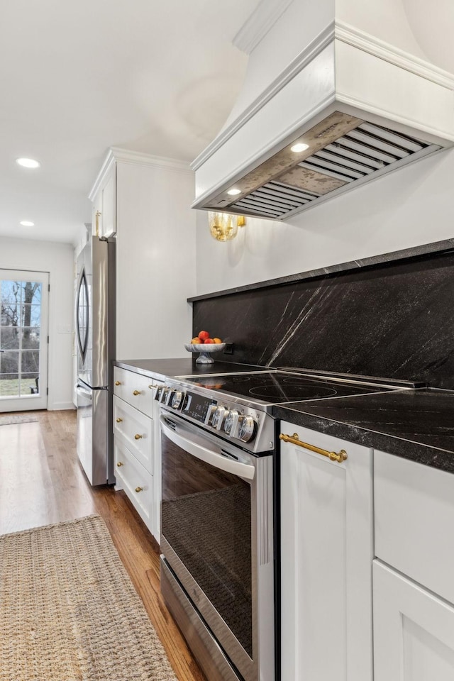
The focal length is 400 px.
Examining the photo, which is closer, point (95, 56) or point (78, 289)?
point (95, 56)

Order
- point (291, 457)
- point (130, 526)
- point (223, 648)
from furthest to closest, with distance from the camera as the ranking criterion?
point (130, 526) > point (223, 648) > point (291, 457)

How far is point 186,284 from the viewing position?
10.4 feet

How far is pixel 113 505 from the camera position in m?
2.59

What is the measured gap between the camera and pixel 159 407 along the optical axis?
1801 millimetres

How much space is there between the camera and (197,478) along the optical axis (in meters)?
1.36

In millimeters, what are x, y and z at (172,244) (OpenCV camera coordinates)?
(-428, -748, 3125)

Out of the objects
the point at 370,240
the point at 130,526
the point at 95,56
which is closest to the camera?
the point at 370,240

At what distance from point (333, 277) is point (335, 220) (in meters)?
0.25

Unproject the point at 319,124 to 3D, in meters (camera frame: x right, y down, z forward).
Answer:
(0.27, -0.64, 1.18)

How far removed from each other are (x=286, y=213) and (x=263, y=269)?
37 centimetres

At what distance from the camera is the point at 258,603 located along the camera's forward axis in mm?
1002

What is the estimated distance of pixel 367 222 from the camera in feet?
5.21

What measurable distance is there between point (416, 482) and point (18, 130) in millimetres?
3068

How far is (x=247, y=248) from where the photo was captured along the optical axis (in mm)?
2467

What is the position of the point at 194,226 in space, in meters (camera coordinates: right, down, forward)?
(-0.26, -0.91, 3.21)

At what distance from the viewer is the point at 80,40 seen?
72.0 inches

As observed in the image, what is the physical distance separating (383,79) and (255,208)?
877 mm

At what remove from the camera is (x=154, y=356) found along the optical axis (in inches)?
121

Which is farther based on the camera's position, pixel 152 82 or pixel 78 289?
pixel 78 289

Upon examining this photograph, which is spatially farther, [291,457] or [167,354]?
[167,354]

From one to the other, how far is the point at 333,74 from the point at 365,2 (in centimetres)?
32

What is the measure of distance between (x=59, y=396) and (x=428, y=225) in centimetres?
566
